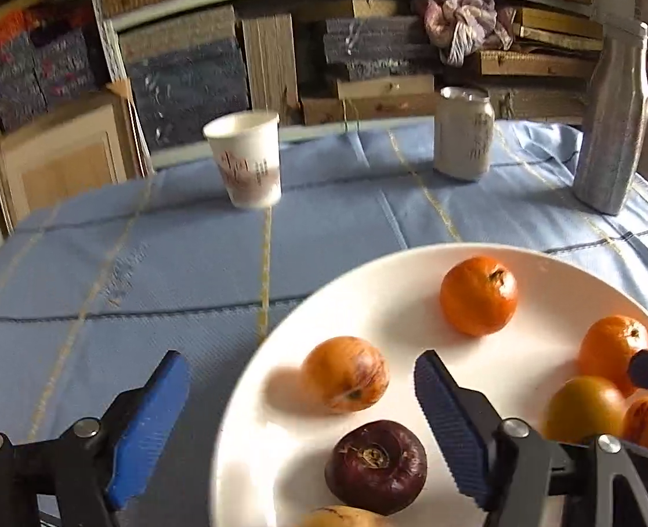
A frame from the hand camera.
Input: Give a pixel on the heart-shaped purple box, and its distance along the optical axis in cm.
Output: I can't answer that: there isn't a heart-shaped purple box in the photo.
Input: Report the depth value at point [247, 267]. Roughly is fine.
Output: 27cm
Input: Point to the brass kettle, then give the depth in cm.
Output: I can't tell, because I don't see any brass kettle.
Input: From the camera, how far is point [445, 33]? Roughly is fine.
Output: 93cm
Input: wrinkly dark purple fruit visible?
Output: yes
